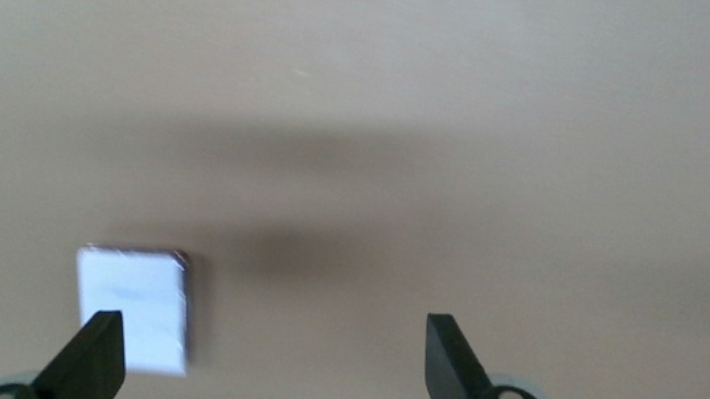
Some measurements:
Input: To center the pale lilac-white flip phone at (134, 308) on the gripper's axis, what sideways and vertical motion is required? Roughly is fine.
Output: 11 centimetres to the left and 8 centimetres down
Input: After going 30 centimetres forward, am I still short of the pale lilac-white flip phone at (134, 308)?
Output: no
